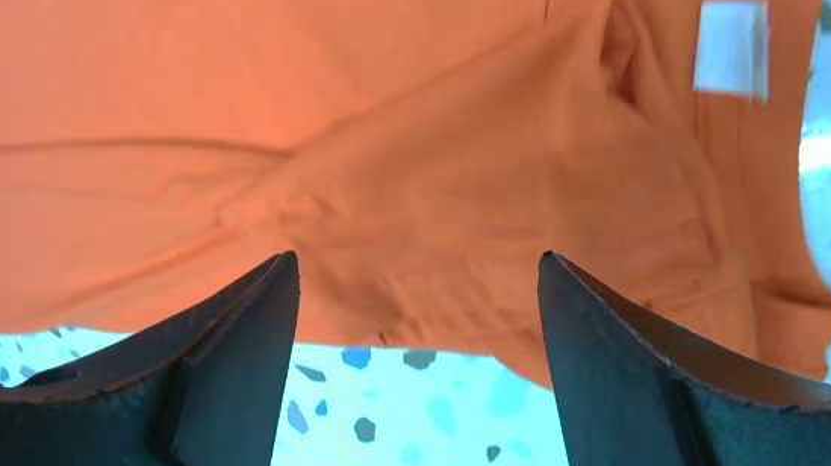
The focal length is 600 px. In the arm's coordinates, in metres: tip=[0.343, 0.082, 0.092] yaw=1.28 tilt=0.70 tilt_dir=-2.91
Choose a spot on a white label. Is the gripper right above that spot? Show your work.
White label: pixel (734, 24)
Going straight down, the gripper lands at: (500, 190)
Offset right in the image ≈ 0.069 m
Offset up in the image ≈ 0.059 m
Image right, in the arm's axes = (cos(yaw), sin(yaw)) = (cos(1.28), sin(1.28)) = (0.287, 0.958)
Image up, in the arm's axes = (-sin(yaw), cos(yaw)) = (-0.958, 0.287)
Move = offset right · image right + offset up · image up = 0.069 · (0.287, 0.958) + 0.059 · (-0.958, 0.287) = (-0.037, 0.083) m
Goal = tip + move = (0.343, 0.082) + (-0.037, 0.083) = (0.306, 0.165) m
Distance to move = √((-0.037)² + 0.083²) = 0.091 m
Lined up (within 0.02 m)? 0.091 ≥ 0.02, so no
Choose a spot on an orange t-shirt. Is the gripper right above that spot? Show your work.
Orange t-shirt: pixel (385, 52)
Going straight down, the gripper lands at: (500, 190)
Offset right in the image ≈ -0.046 m
Offset up in the image ≈ 0.049 m
Image right, in the arm's axes = (cos(yaw), sin(yaw)) = (cos(1.28), sin(1.28)) = (0.287, 0.958)
Image up, in the arm's axes = (-sin(yaw), cos(yaw)) = (-0.958, 0.287)
Move = offset right · image right + offset up · image up = -0.046 · (0.287, 0.958) + 0.049 · (-0.958, 0.287) = (-0.060, -0.030) m
Goal = tip + move = (0.343, 0.082) + (-0.060, -0.030) = (0.283, 0.052) m
Distance to move = √((-0.060)² + (-0.030)²) = 0.067 m
Lined up (within 0.02 m)? 0.067 ≥ 0.02, so no
